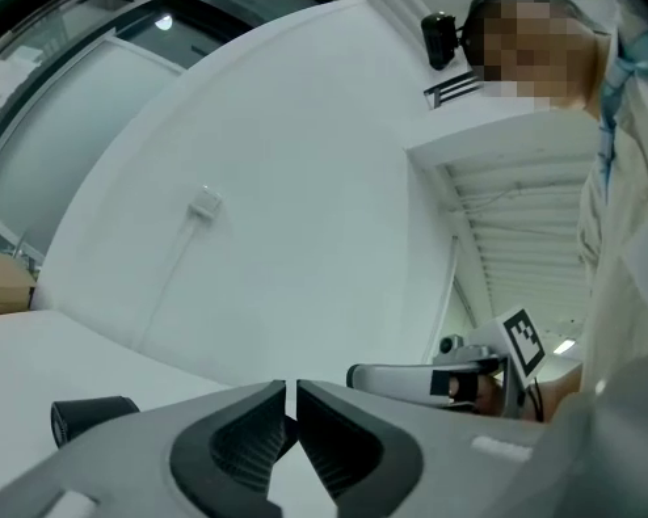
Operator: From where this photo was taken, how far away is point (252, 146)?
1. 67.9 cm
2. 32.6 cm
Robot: 1
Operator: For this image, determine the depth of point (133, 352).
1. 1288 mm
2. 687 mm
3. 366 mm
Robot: 3
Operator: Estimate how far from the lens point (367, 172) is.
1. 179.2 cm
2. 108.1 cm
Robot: 2
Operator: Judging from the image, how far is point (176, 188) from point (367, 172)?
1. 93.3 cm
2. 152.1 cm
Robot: 1
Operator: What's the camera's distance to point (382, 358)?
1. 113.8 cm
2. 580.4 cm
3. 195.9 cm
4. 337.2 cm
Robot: 1
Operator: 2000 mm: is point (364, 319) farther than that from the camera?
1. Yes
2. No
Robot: 2
